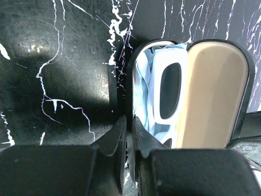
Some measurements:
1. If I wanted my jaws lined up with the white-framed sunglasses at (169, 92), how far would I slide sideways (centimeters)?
3.5 centimeters to the right
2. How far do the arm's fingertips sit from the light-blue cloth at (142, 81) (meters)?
Around 0.044 meters
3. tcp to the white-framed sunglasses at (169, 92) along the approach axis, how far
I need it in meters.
Around 0.012 meters
